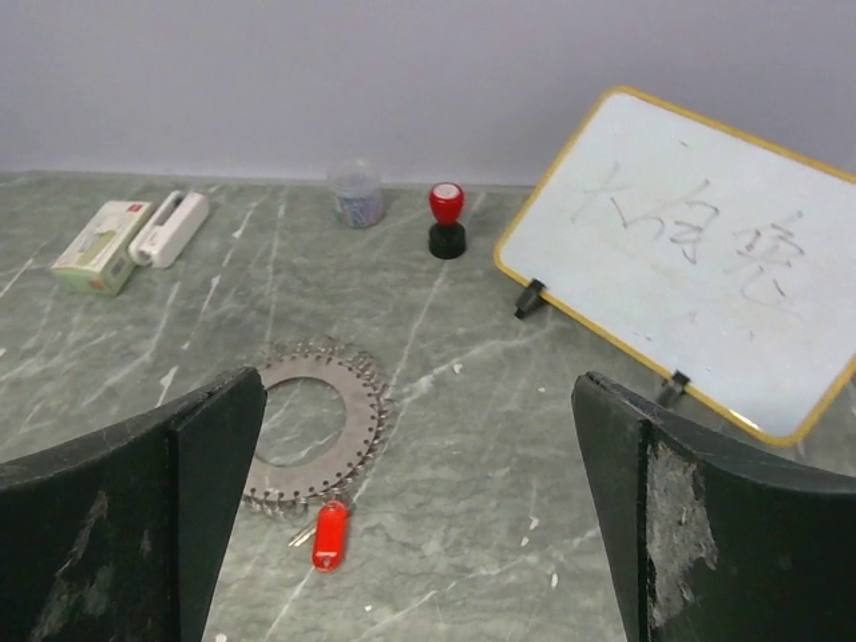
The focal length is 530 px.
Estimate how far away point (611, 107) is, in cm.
50.0
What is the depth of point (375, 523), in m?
0.39
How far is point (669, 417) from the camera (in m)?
0.10
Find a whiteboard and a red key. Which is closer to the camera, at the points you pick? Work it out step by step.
Whiteboard: pixel (697, 241), depth ≈ 44.6 cm
Red key: pixel (331, 531), depth ≈ 37.6 cm
Depths: 37.6 < 44.6
Closer to the camera: red key
